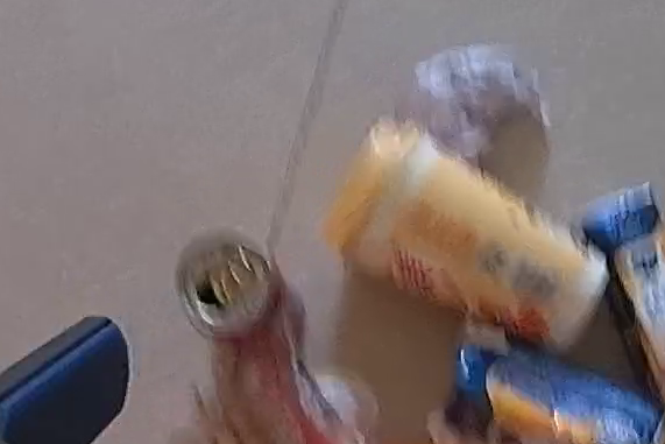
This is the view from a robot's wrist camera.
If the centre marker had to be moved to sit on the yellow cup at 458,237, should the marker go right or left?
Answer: right
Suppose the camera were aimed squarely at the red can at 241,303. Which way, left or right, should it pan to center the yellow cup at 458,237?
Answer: right
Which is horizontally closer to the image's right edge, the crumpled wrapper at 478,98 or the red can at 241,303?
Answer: the crumpled wrapper
